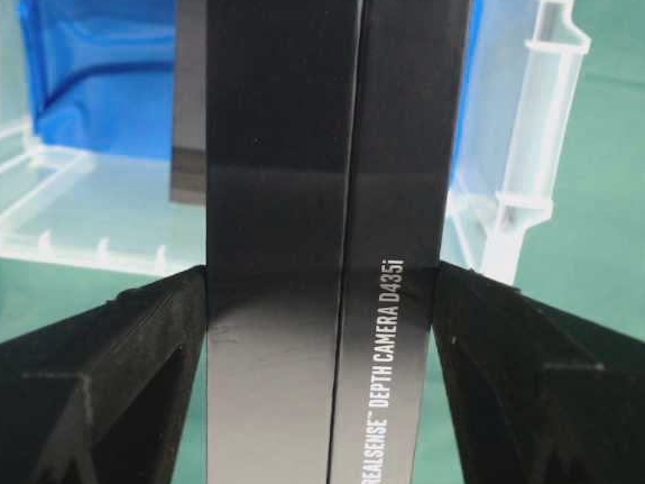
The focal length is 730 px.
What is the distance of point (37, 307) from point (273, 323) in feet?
1.50

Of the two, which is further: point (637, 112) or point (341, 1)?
point (637, 112)

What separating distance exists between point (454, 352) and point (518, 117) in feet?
0.71

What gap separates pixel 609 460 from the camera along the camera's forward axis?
0.08m

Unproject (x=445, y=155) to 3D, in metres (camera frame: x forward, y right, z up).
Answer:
(0.143, 0.024, 0.017)

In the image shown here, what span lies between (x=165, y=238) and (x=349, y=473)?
244 mm

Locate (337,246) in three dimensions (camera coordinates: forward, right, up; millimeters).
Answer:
(149, 3, -1)

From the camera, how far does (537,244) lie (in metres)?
0.51

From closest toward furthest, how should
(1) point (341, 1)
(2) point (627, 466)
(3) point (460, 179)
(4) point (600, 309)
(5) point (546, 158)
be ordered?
(2) point (627, 466), (1) point (341, 1), (5) point (546, 158), (3) point (460, 179), (4) point (600, 309)

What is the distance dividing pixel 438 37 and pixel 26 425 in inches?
3.83

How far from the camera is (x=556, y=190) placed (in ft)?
1.61

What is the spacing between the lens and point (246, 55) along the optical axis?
13.4 cm

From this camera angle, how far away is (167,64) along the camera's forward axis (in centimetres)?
46.8

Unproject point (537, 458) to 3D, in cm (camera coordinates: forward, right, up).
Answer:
(9.4, 2.8, -2.8)

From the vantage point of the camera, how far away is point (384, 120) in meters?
0.14

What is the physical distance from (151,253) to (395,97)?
252 mm

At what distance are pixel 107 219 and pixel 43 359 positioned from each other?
0.32 meters

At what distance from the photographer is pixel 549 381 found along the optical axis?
0.09 metres

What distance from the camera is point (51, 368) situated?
0.305ft

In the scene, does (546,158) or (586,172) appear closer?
(546,158)

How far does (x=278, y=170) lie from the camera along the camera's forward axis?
0.14 m

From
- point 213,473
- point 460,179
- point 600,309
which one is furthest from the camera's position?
point 600,309

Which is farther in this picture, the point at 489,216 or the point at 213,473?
the point at 489,216
